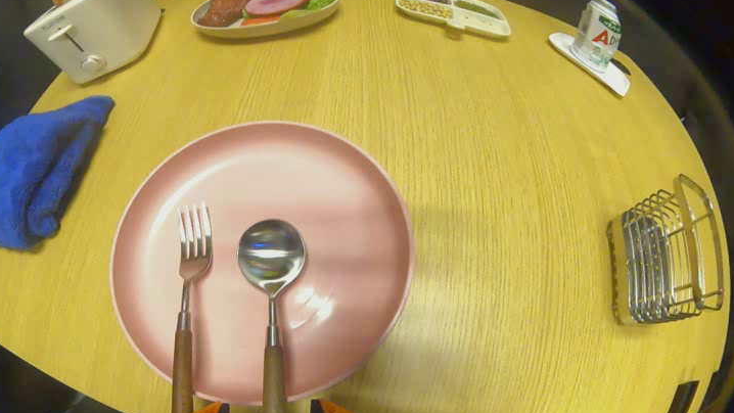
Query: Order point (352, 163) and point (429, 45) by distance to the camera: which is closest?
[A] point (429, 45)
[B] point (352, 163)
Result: B
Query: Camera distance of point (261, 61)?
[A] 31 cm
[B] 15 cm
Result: A
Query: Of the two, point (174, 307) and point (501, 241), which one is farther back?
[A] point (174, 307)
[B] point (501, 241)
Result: B
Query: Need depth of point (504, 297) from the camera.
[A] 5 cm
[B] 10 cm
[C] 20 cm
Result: C
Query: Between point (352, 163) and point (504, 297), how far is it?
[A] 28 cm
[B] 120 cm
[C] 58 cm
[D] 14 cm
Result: D
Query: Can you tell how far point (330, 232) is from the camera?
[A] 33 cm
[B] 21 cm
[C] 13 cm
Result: B
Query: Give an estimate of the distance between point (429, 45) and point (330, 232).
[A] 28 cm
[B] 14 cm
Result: A
